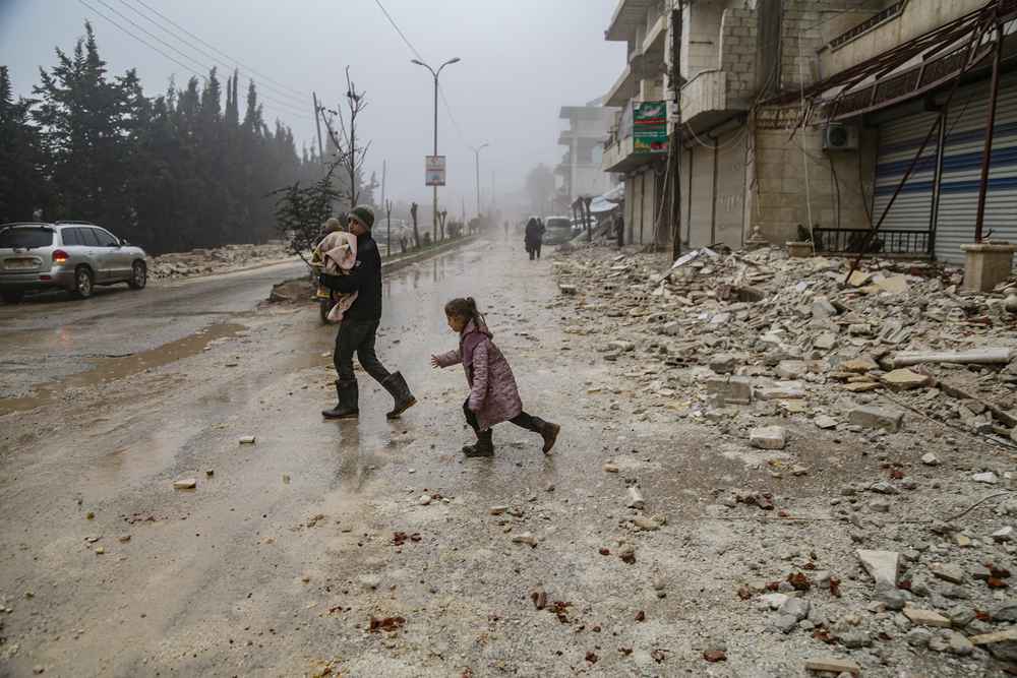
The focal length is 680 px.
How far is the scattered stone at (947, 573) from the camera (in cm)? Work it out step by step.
Opposite edges: (931, 567), (964, 575)
Physical span ≈ 14.8 cm
Span in the image = √((964 − 931)² + (575 − 567)²) = 34 px
Depth = focal length × physical span ÷ span in the image = 680 × 14.8 ÷ 34 = 296.0 cm
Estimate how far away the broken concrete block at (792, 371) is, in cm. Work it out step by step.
Opposite edges: (774, 369), (807, 369)
Physical span ≈ 32.0 cm
Span in the image = 807 − 774 = 33 px
Depth = focal length × physical span ÷ span in the image = 680 × 32.0 ÷ 33 = 659.4 cm
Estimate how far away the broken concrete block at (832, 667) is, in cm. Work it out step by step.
Opposite edges: (805, 664), (860, 670)
Physical span ≈ 19.8 cm
Span in the image = √((860 − 805)² + (670 − 664)²) = 55 px
Depth = focal length × physical span ÷ span in the image = 680 × 19.8 ÷ 55 = 244.8 cm
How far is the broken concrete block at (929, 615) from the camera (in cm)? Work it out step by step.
Opposite edges: (903, 613), (951, 622)
Physical span ≈ 19.2 cm
Span in the image = √((951 − 903)² + (622 − 613)²) = 49 px
Depth = focal length × physical span ÷ span in the image = 680 × 19.2 ÷ 49 = 266.4 cm
